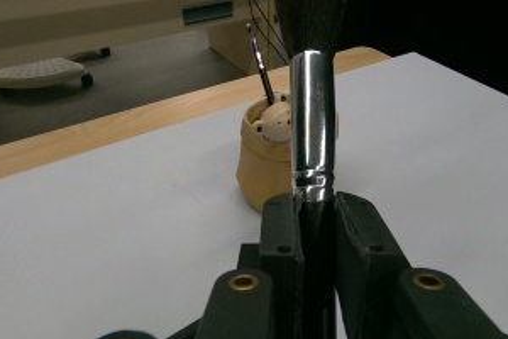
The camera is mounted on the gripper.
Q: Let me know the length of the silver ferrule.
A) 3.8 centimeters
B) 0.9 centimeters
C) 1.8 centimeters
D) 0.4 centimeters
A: A
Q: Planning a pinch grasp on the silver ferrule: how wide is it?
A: 1.1 centimeters.
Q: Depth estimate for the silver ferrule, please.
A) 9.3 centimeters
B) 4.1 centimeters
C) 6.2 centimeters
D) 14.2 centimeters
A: A
